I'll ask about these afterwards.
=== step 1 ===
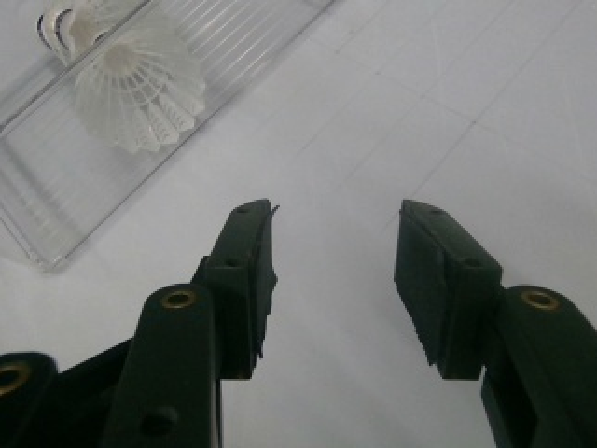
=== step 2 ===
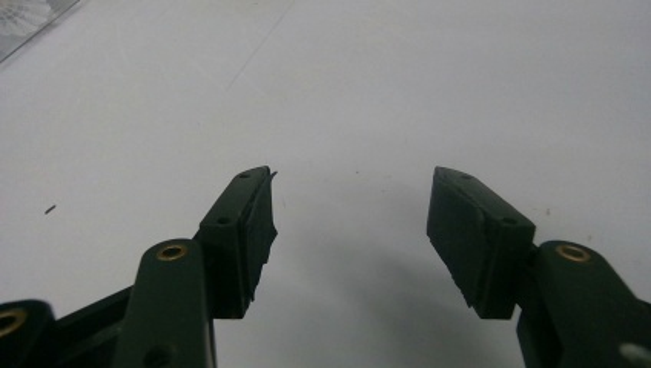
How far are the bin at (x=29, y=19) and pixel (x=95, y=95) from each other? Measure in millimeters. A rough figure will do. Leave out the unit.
197
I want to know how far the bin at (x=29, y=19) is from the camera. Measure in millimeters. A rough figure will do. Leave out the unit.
332
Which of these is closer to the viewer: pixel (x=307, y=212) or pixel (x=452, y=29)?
pixel (x=307, y=212)
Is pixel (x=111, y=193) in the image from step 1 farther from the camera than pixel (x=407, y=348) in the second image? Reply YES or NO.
YES
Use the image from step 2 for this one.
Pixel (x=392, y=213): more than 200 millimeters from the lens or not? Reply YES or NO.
NO
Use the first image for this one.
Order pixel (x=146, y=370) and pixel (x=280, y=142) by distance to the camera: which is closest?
pixel (x=146, y=370)
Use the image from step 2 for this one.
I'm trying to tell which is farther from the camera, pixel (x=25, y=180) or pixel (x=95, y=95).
pixel (x=95, y=95)
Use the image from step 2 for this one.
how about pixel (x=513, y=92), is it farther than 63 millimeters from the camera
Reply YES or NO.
YES
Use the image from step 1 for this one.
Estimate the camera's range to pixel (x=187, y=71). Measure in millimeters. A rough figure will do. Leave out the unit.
246
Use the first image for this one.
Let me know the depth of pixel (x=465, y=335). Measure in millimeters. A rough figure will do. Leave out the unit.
77
